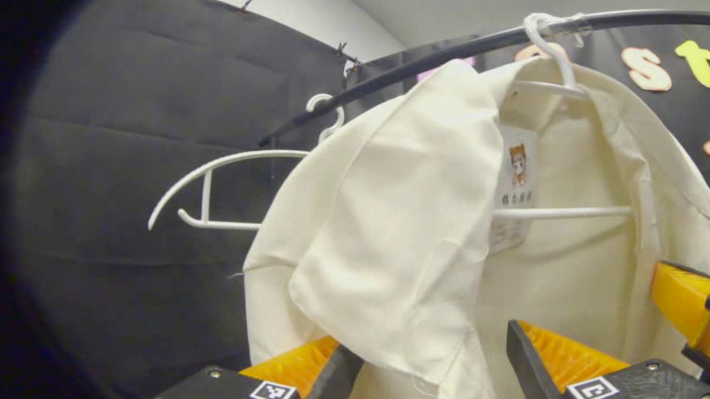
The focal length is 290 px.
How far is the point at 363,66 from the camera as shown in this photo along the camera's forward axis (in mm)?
1323

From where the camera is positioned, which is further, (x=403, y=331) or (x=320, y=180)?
(x=320, y=180)

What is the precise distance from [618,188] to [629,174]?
0.059ft

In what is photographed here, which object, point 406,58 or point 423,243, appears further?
point 406,58

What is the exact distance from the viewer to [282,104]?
1.05 m

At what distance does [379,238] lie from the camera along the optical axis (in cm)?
12.1

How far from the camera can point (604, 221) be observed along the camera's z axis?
15.7 cm

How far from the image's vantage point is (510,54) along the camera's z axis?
872mm

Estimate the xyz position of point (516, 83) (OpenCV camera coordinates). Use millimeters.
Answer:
(104, -90, 152)

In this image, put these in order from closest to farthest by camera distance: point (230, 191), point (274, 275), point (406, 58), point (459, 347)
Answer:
point (459, 347), point (274, 275), point (230, 191), point (406, 58)

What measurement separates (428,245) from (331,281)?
0.161 feet

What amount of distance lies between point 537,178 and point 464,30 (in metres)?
2.84

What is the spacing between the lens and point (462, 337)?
0.332ft

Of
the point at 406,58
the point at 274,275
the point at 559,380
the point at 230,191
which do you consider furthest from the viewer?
the point at 406,58

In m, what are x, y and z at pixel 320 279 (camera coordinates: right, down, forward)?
(-0.018, 0.043, 0.129)

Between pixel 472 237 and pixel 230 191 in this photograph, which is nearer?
pixel 472 237

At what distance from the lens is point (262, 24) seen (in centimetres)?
99.9

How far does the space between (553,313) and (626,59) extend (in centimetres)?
105.0

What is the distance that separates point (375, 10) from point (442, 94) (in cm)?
286.1

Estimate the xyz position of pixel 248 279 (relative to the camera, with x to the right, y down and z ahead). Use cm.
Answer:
(-6.5, 5.2, 15.2)

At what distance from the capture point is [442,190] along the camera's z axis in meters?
0.12

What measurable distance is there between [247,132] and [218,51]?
40.0cm

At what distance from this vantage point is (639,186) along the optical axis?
0.13 metres
